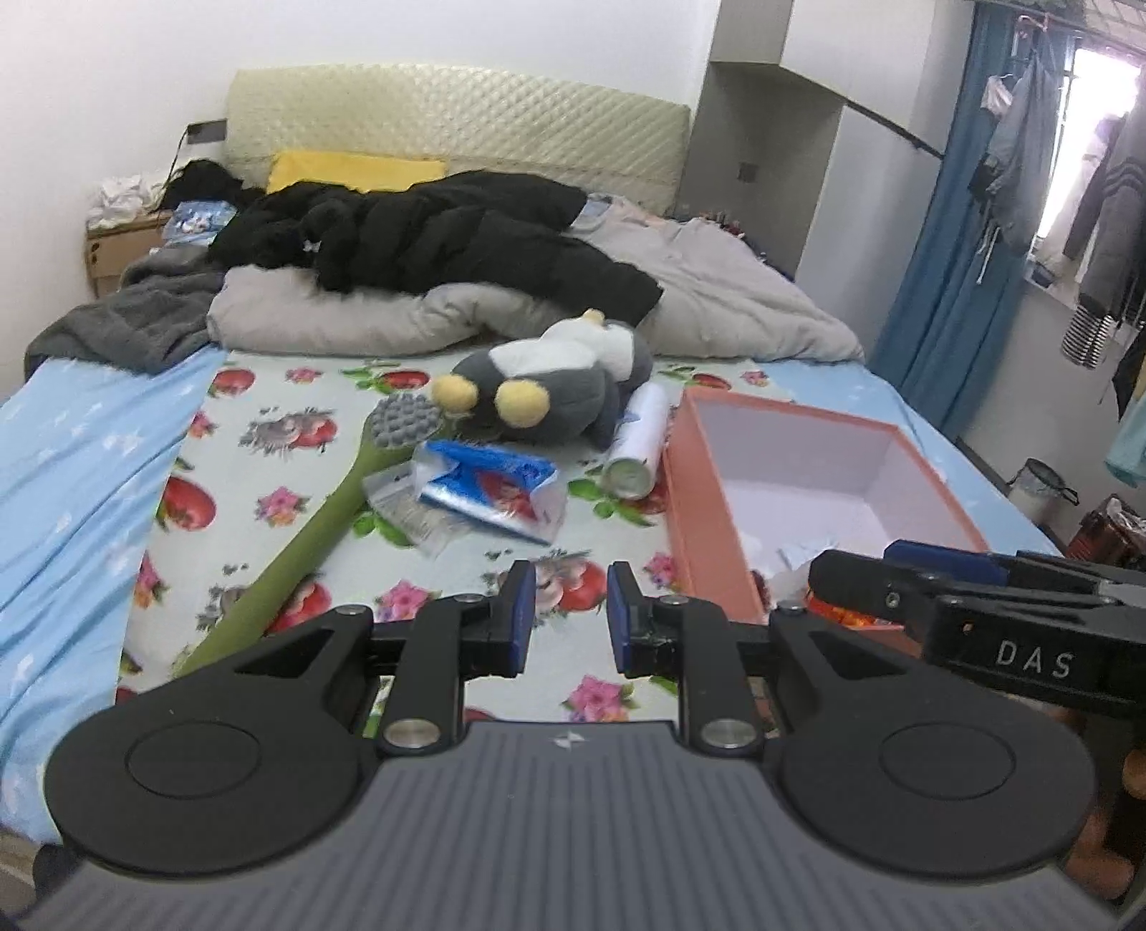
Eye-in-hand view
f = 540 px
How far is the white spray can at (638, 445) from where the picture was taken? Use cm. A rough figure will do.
It's about 60 centimeters away.
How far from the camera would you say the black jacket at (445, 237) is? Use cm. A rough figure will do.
I'd say 80 centimeters.
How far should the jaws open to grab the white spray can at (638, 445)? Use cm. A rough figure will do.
Close to 6 centimeters.
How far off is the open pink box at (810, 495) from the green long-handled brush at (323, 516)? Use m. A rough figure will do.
My estimate is 0.58 meters.
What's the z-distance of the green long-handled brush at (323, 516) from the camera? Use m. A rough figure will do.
It's roughly 0.46 meters from the lens.
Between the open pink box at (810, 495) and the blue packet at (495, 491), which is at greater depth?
Probably the open pink box.
